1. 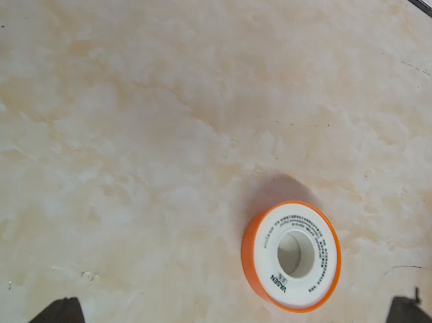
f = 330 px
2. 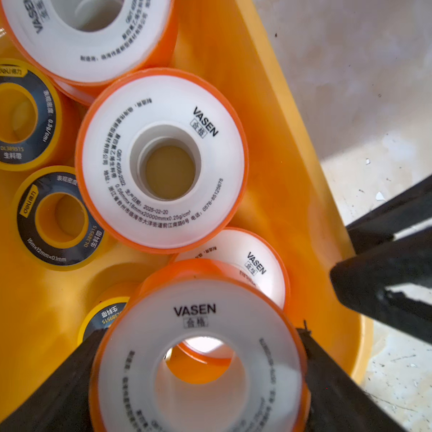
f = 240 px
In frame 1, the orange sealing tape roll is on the right.
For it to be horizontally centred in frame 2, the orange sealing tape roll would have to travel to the right.
